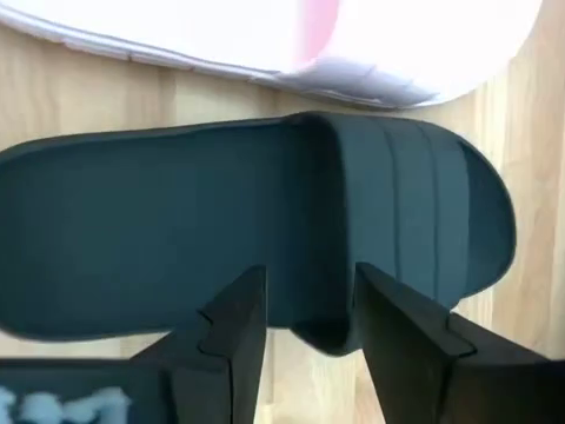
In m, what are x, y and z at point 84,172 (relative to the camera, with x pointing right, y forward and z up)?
(-0.072, 0.135, 0.014)

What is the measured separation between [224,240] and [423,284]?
8.2 cm

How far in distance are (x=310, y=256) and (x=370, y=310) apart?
0.08 meters

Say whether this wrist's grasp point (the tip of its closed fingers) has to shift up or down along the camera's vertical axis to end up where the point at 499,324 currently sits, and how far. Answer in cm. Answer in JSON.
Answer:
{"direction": "down", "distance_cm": 5.2}

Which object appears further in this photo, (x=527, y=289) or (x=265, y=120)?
(x=527, y=289)

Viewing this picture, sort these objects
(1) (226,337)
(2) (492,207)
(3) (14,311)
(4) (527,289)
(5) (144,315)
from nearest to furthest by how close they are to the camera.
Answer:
(1) (226,337) → (3) (14,311) → (5) (144,315) → (2) (492,207) → (4) (527,289)

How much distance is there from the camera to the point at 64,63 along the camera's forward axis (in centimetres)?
14.9

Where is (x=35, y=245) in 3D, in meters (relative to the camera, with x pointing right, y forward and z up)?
(-0.085, 0.129, -0.012)

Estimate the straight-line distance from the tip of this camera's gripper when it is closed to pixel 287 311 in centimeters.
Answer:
6.3

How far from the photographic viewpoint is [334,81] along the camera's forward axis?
0.497 ft

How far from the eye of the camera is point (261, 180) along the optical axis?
0.16 metres

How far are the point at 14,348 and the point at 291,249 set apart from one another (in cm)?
12.3

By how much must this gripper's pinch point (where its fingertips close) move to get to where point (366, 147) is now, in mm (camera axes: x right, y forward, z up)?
(23, 29, 42)

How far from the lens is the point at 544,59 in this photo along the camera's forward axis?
231mm

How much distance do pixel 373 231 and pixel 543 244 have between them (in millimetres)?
174

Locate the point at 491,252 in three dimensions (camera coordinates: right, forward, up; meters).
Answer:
(0.108, 0.200, -0.021)

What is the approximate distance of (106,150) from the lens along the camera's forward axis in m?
0.14

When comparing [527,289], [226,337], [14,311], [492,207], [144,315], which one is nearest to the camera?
[226,337]

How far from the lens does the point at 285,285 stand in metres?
0.17

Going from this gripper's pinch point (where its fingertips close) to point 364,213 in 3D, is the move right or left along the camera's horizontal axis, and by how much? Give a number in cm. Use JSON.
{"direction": "right", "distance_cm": 2.1}

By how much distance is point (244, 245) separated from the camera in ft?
0.52

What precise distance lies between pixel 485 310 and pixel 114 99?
0.24 meters

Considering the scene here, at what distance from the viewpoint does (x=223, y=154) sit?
15.4 centimetres

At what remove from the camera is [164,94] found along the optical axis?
163mm

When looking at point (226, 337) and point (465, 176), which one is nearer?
point (226, 337)

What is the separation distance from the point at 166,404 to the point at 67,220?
0.390ft

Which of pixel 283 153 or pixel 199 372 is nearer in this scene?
pixel 199 372
